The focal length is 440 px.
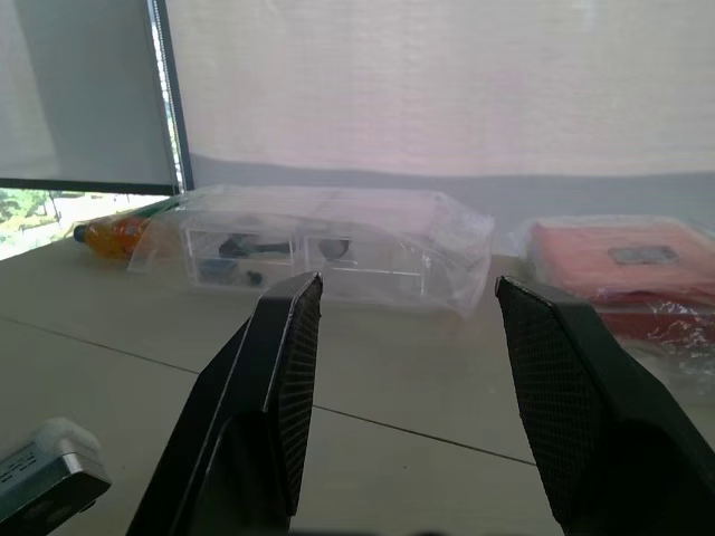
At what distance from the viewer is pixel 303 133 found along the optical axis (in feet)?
2.528

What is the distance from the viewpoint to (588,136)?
2.228 feet

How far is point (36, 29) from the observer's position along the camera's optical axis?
842 mm

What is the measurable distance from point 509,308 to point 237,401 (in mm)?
61

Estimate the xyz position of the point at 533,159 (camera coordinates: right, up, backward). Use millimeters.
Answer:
(294, 179, -717)

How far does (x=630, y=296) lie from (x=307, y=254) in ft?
1.051

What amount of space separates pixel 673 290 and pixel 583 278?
7.0cm

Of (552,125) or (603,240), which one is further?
(552,125)

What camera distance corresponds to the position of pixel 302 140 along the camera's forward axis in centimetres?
78.1

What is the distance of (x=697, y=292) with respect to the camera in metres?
0.375

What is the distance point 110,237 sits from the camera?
66.4cm

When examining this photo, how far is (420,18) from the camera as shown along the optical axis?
647 mm

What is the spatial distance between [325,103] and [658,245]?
523 millimetres

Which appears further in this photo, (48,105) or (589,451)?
(48,105)

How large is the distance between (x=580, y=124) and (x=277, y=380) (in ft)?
2.439

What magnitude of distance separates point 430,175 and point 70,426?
2.155ft

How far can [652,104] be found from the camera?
0.644 metres

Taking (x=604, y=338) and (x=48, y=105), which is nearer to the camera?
(x=604, y=338)

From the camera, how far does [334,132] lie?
0.759 meters

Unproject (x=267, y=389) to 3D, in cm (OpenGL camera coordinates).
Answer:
(-1.2, -1.7, -6.1)

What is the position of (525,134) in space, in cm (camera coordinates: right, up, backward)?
(27.1, 21.1, -69.2)

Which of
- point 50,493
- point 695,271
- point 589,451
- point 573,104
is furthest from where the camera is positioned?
point 573,104

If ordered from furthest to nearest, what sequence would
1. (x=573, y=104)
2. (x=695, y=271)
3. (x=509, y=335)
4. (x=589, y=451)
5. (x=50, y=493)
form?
(x=573, y=104) → (x=695, y=271) → (x=50, y=493) → (x=509, y=335) → (x=589, y=451)
